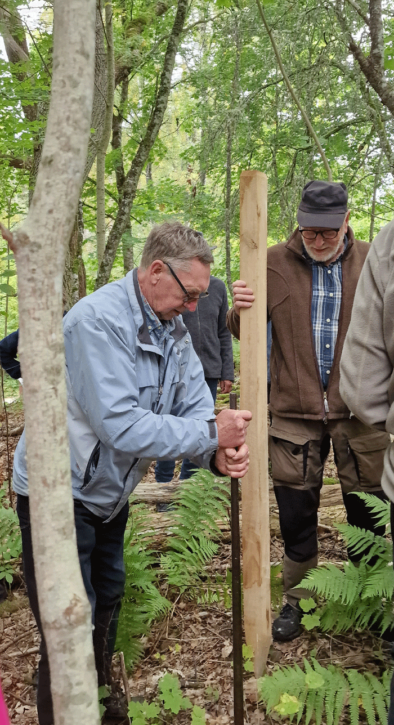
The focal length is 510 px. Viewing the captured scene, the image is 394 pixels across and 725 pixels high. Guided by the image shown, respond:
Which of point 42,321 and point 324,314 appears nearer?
point 42,321

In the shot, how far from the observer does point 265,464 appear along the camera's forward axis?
259 centimetres

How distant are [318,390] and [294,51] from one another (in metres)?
4.69

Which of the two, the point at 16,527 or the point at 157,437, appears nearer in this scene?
the point at 157,437

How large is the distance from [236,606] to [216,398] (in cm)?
494

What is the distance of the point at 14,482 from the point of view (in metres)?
2.30

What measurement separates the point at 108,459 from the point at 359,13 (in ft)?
13.9

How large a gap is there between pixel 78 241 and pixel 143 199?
4.18 m

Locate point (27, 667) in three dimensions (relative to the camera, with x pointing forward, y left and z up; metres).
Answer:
(3.12, 1.03, -1.85)

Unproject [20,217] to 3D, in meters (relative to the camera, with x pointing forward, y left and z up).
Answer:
(10.27, 3.52, 2.89)

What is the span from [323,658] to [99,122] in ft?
20.1

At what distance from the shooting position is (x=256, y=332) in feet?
8.48

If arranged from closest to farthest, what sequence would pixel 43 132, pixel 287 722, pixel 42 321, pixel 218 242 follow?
pixel 42 321 → pixel 287 722 → pixel 43 132 → pixel 218 242

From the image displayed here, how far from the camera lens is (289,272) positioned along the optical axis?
319cm

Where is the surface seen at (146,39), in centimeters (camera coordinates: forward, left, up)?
(902, 88, 566)

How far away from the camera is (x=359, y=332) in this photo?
72.2 inches

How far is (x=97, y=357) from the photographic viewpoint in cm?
206

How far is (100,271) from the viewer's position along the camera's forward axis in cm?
626

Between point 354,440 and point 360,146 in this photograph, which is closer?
point 354,440

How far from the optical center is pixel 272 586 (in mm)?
3426

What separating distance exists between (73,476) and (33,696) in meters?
1.61

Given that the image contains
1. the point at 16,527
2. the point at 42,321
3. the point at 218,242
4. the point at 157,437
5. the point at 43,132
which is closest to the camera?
the point at 42,321

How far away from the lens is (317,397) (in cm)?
306
